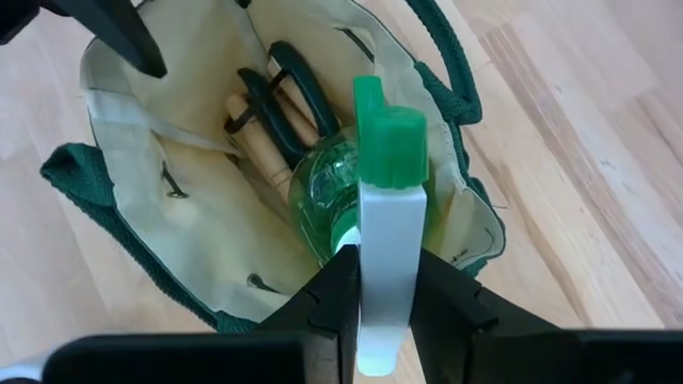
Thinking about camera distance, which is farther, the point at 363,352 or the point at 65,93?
the point at 65,93

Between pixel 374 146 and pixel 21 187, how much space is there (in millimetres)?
363

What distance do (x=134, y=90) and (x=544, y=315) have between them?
284mm

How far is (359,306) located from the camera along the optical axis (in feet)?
0.297

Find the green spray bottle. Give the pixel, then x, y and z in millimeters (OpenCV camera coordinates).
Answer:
(367,182), at (6, -3, 84)

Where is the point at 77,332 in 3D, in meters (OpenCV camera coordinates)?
(-0.222, 0.114, 0.284)

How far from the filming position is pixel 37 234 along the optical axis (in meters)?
0.295

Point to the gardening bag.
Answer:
(149, 230)

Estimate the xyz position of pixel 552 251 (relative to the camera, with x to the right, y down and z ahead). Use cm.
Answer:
(14.9, 4.0, 24.6)

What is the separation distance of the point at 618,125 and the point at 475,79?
0.108 meters

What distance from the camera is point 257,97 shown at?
0.648ft

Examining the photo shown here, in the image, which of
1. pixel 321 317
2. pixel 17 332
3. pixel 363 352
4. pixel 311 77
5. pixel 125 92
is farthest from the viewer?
pixel 17 332

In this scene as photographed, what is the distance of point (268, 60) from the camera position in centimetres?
19.5

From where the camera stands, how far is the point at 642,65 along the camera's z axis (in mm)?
250

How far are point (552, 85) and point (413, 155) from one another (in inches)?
9.38

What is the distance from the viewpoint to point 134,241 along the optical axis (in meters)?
0.130

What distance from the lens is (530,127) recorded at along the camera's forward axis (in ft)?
0.843

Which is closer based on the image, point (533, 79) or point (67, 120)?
point (533, 79)

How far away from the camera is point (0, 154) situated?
304 mm
